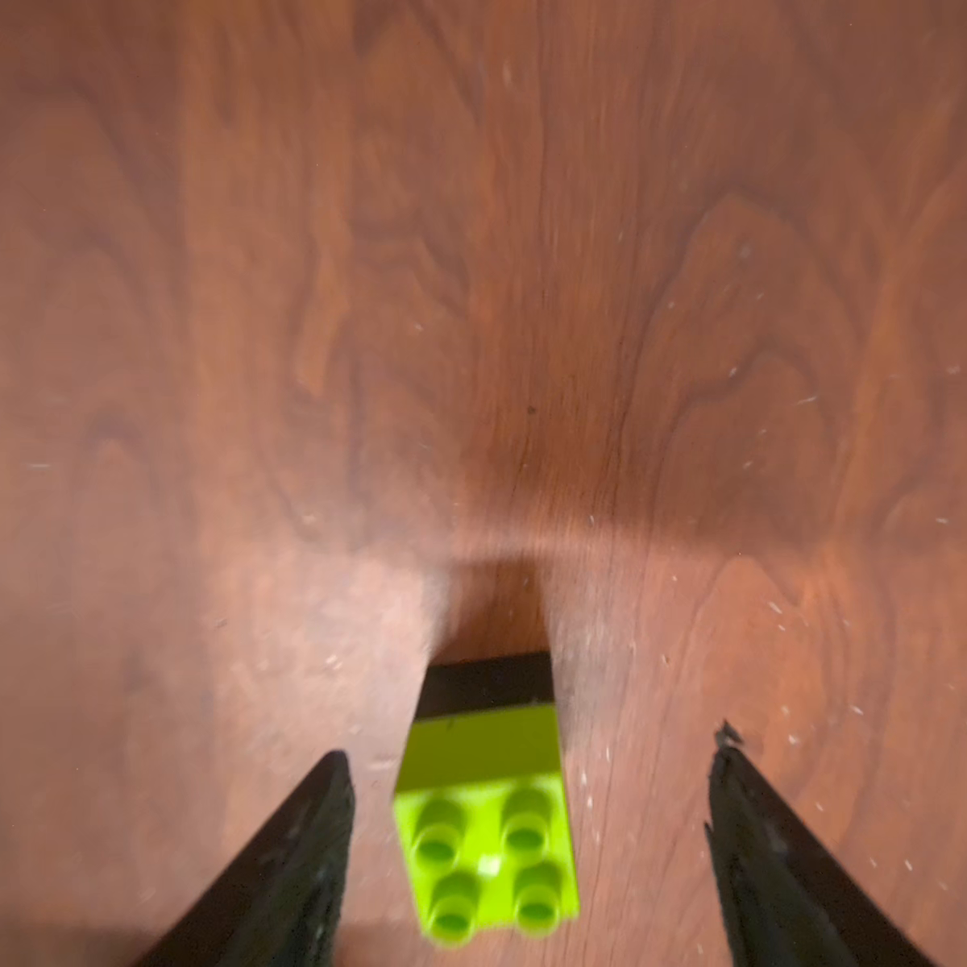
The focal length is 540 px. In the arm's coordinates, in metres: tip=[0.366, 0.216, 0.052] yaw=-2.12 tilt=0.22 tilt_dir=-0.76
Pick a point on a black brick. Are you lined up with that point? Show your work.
Black brick: at (486, 685)
Where the gripper would land: (548, 763)
Gap right in the image ≈ -0.013 m
Gap up in the image ≈ -0.001 m
Image right, in the arm's axes = (cos(yaw), sin(yaw)) = (cos(-2.12), sin(-2.12)) = (-0.522, -0.853)
Image up, in the arm's axes = (-sin(yaw), cos(yaw)) = (0.853, -0.522)
Move = gap right * image right + gap up * image up = -0.013 * (-0.522, -0.853) + (-0.001) * (0.853, -0.522) = (0.006, 0.012) m
New position = tip + move = (0.366, 0.216) + (0.006, 0.012) = (0.372, 0.228) m
Distance to move = sqrt(0.006^2 + 0.012^2) = 0.013 m
Lined up (within 0.02 m)? 0.013 < 0.02, so yes
